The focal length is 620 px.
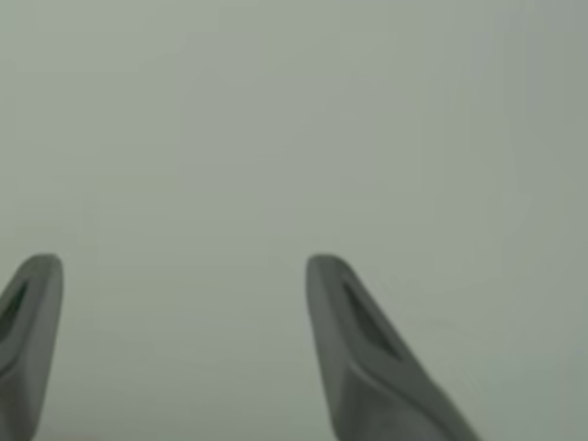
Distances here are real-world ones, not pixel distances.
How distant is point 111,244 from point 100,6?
0.766ft

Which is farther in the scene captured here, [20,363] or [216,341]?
[216,341]

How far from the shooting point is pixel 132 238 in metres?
0.61

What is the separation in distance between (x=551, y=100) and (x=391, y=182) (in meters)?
0.15

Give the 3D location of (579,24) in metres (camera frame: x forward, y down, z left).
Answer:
(0.585, -0.168, -0.240)

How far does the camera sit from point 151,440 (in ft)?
2.12

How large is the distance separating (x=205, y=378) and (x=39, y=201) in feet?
0.83

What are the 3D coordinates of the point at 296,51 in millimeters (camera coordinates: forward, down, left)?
(586, -157, 0)

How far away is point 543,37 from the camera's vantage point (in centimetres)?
58.6

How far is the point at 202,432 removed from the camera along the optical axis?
646mm

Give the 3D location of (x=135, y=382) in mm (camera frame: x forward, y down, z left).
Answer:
(636, 171, 167)

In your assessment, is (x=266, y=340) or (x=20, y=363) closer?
(x=20, y=363)

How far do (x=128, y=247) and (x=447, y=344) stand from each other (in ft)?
1.07

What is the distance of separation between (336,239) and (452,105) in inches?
6.22

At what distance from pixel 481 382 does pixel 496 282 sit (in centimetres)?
10.1

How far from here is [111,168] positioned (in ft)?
1.97

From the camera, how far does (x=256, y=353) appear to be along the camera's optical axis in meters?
0.63

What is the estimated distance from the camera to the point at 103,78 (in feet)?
1.92

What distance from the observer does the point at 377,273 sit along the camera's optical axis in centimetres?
61.9

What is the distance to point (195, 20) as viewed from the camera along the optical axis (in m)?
0.58
